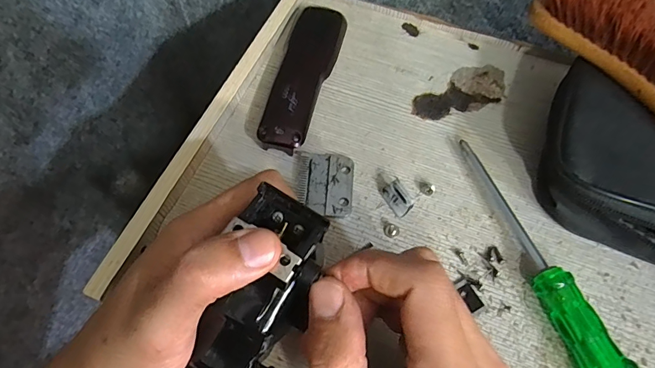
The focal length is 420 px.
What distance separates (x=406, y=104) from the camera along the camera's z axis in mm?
314

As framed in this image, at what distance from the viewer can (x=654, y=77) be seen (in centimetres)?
23.6

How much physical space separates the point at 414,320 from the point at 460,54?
0.25 meters

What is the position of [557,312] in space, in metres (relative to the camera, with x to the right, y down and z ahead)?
(0.128, 0.071, 0.230)

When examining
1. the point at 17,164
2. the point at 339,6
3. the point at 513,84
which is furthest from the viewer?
the point at 17,164

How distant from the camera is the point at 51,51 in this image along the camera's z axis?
1.399 ft

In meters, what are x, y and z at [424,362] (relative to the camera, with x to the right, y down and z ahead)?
(0.034, 0.063, 0.147)

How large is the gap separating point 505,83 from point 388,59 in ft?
0.30

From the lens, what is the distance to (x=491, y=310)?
24.5 centimetres

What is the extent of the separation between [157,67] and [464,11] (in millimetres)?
419

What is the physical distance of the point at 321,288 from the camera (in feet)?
0.55

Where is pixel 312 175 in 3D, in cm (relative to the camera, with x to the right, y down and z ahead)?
(-1.0, -0.6, 28.4)

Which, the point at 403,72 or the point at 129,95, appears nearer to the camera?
the point at 403,72

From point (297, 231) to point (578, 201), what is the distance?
0.540 feet

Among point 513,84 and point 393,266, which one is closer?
point 393,266

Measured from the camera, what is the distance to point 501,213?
10.67 inches

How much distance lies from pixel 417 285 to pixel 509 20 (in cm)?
29.6

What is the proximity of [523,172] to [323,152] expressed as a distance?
0.453ft

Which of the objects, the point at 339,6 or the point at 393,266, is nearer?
the point at 393,266

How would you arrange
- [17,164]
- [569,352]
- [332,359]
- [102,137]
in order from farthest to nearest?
[102,137] > [17,164] > [569,352] > [332,359]

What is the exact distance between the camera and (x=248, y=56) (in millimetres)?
327

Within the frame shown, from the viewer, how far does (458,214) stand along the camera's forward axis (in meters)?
0.27

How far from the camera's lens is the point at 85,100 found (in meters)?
0.48
